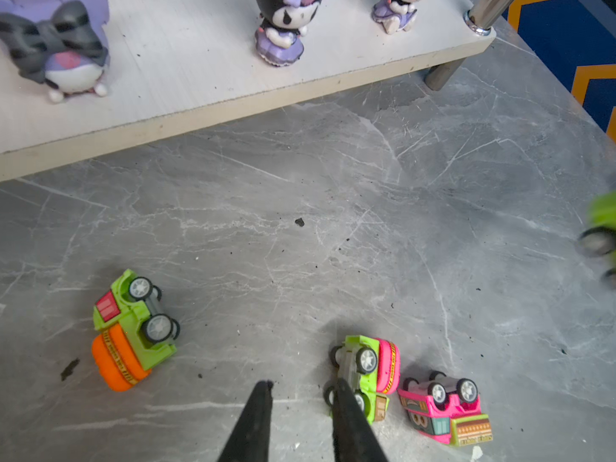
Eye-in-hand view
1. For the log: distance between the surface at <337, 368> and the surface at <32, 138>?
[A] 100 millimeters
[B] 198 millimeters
B
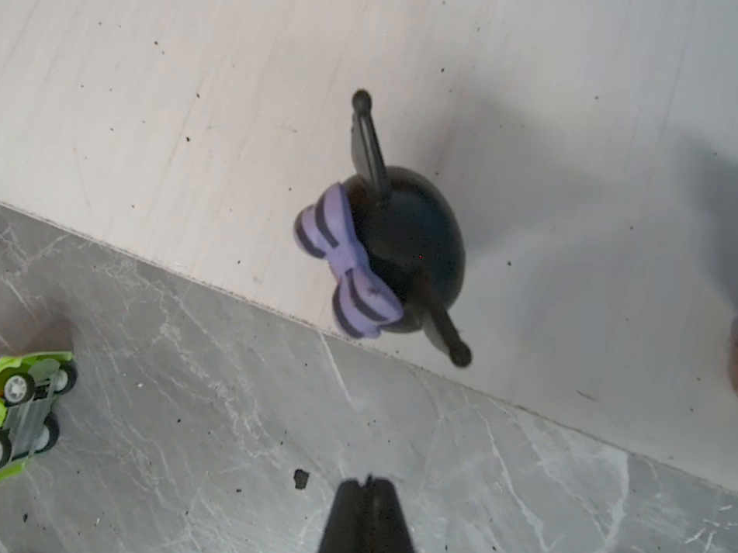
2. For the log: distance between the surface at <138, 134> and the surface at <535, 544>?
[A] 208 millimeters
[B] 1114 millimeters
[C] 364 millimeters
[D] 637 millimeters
A
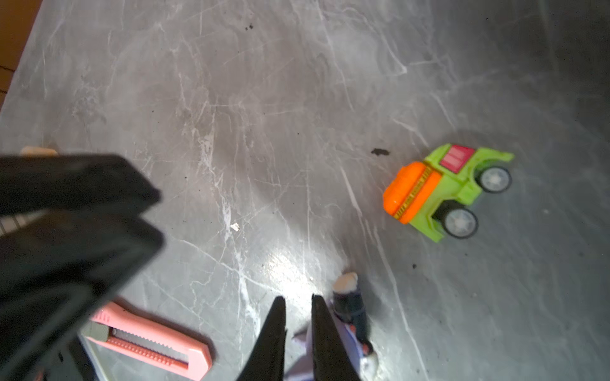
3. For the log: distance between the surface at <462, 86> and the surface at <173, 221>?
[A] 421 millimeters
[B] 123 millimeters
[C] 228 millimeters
C
